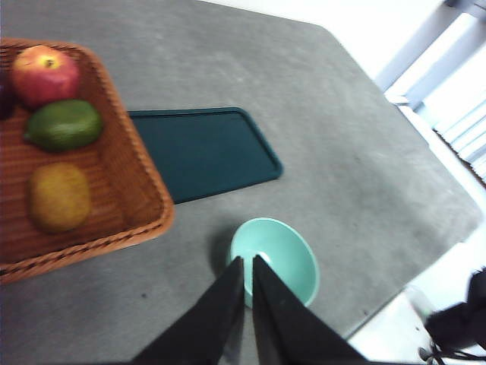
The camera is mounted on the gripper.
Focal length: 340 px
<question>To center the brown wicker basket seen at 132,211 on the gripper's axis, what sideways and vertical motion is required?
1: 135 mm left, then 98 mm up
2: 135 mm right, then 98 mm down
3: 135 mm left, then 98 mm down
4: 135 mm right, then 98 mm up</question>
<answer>3</answer>
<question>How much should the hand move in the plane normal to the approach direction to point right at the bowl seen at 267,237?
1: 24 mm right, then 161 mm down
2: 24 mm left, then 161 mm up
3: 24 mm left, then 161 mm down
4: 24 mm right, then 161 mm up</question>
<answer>1</answer>
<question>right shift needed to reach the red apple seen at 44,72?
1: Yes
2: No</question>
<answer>2</answer>
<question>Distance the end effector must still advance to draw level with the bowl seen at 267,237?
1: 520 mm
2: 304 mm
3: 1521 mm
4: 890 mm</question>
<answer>2</answer>
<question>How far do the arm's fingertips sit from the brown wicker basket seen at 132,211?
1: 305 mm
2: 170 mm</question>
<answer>1</answer>
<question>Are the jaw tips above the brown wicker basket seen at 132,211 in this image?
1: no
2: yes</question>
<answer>1</answer>
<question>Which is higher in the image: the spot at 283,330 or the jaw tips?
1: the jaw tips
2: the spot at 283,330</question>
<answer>1</answer>
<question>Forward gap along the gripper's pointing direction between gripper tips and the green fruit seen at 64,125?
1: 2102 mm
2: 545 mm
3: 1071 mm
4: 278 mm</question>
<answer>4</answer>
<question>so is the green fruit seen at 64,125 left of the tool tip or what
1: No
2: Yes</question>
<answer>2</answer>
